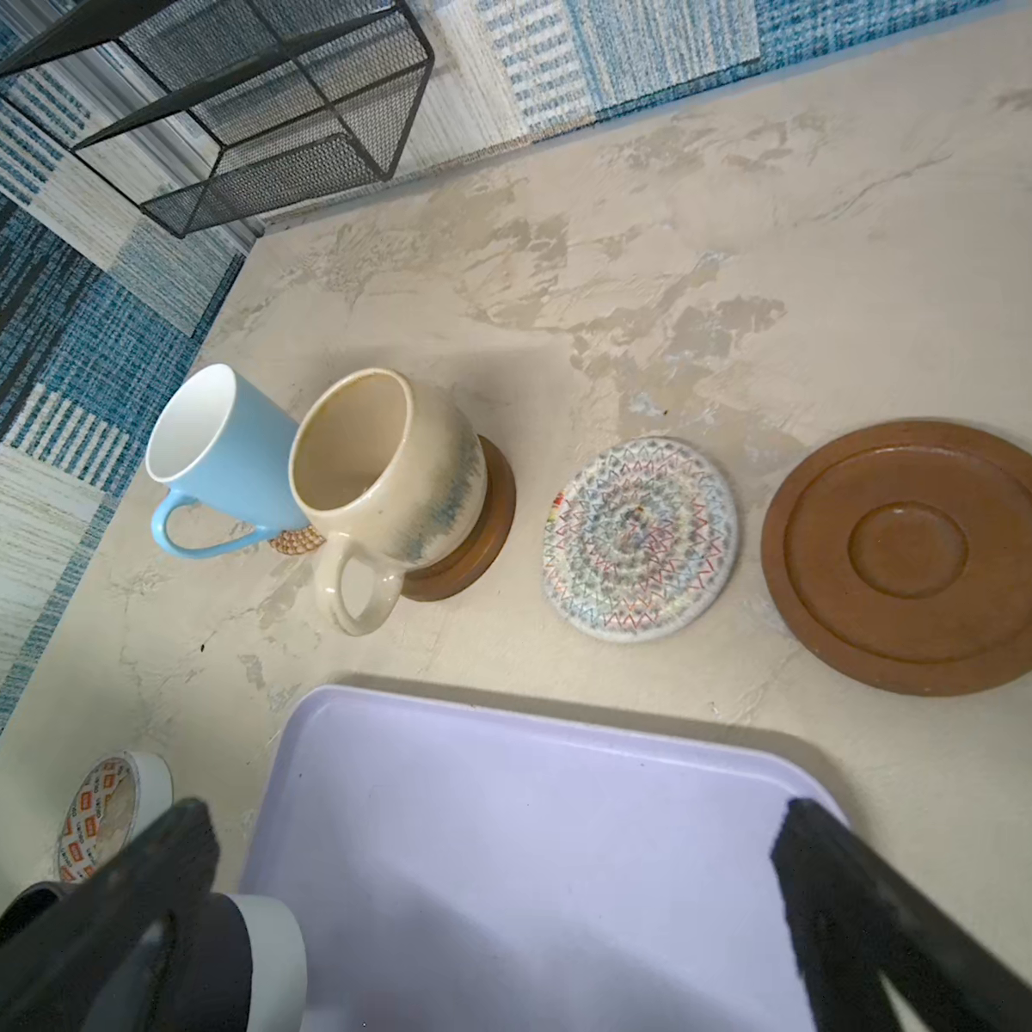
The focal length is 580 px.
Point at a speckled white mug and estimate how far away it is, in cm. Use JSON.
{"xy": [381, 492], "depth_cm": 28.8}
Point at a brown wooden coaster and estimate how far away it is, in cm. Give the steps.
Location: (926, 535)
Opposite edges: (927, 420), (927, 695)
Span in the image = 695 - 420 = 275 px
Actual span: about 11.0 cm
Distance = focal length * actual span / span in the image = 580 * 11.0 / 275 = 23.2 cm
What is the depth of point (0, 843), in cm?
49.3
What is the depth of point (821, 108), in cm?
36.9
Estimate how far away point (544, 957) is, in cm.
25.4
